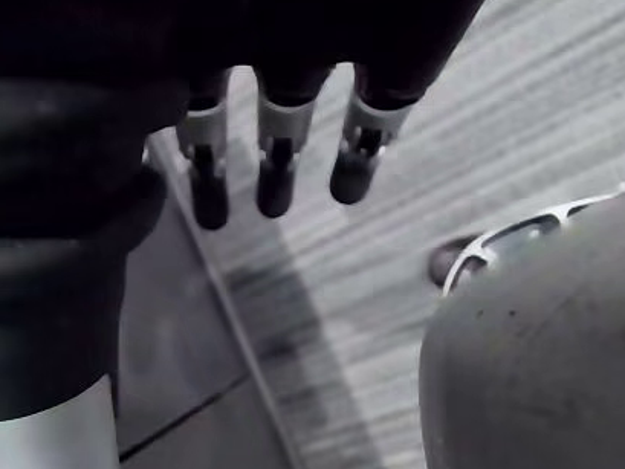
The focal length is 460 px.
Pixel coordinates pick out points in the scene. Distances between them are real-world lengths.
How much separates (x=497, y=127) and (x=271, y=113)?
0.484 m

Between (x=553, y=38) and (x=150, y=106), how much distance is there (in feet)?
1.899

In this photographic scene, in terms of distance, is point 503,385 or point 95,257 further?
point 503,385

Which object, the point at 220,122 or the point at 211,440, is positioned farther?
the point at 211,440

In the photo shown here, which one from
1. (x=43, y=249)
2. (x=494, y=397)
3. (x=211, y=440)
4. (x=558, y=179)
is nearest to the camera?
(x=43, y=249)

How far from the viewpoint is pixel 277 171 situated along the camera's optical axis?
0.154 meters

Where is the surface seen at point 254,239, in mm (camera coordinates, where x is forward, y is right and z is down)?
(641, -82, 7)

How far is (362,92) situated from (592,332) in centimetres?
7.2

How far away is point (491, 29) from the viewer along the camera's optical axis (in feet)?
1.805

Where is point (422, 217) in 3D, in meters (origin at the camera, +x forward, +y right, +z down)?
(0.571, 0.128, -0.018)

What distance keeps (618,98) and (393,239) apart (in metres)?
0.256

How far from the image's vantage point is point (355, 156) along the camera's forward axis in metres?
0.143

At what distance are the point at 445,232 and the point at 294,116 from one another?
1.547ft

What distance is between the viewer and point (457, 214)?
22.03 inches

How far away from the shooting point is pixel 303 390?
0.621 metres

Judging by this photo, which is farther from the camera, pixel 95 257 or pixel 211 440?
pixel 211 440

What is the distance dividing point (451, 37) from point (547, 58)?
52.4cm

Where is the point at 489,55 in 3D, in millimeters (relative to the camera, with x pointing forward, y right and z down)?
(551, 188, -190)

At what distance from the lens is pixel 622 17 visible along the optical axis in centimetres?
51.4

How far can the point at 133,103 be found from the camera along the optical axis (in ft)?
0.156

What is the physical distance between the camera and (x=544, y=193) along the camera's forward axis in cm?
53.4

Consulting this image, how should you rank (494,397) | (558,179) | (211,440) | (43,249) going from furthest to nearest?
(558,179)
(211,440)
(494,397)
(43,249)

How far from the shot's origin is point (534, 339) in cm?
11.4
